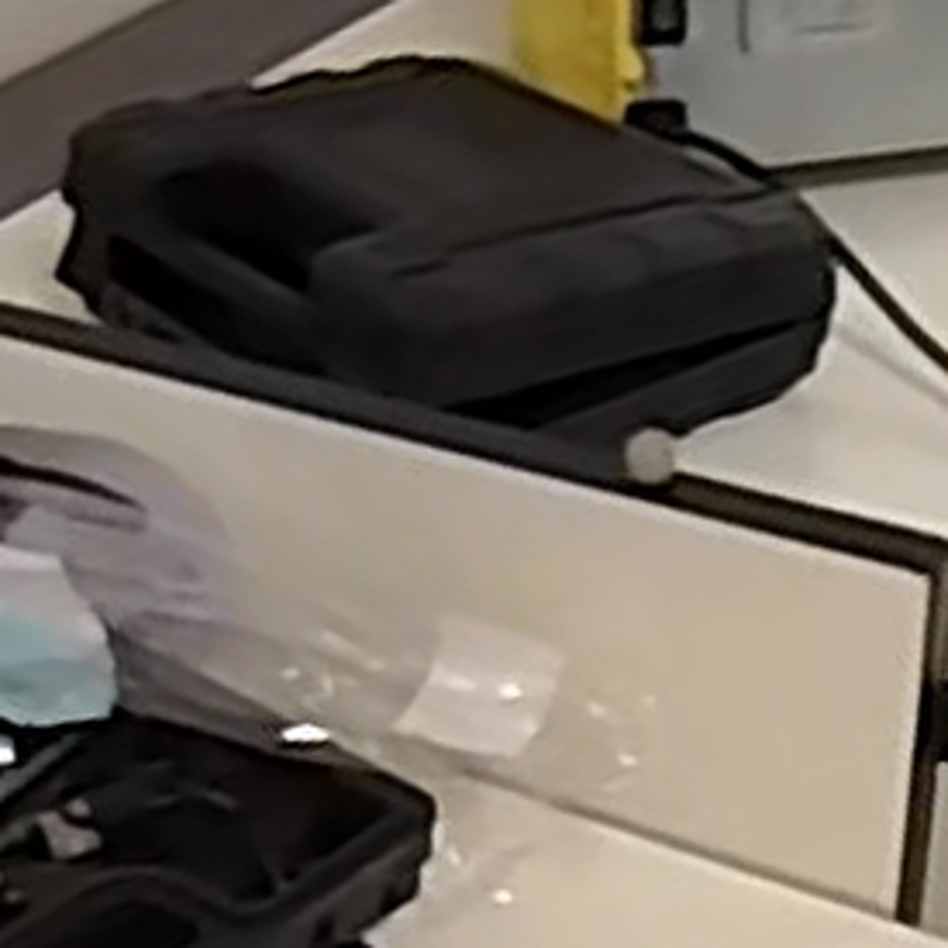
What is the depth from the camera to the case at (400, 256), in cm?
75.2
